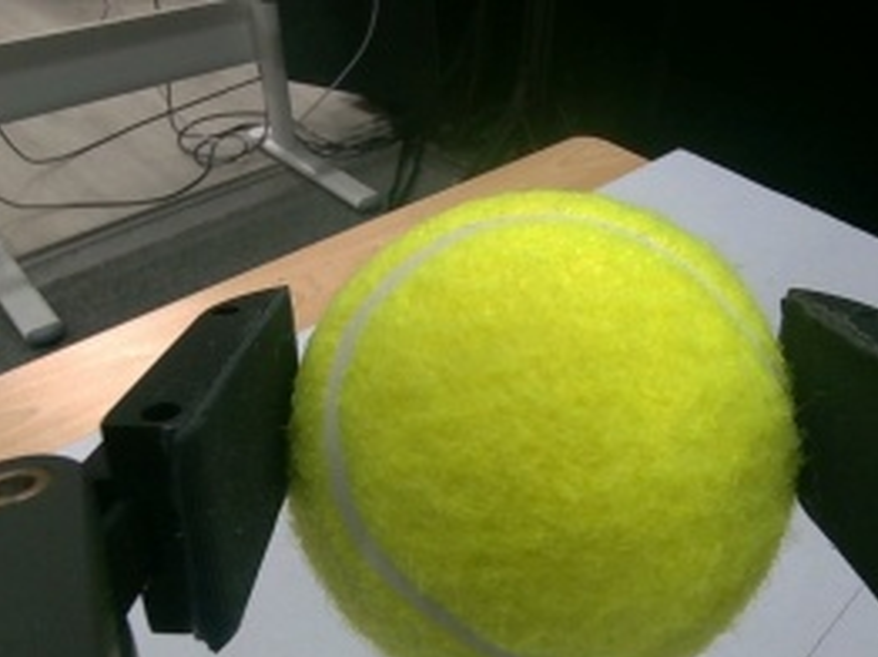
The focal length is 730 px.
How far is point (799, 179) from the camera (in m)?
1.27
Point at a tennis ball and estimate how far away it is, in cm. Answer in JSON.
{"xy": [544, 440], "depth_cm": 8.4}
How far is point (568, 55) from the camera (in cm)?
152.6
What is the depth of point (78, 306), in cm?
149.2
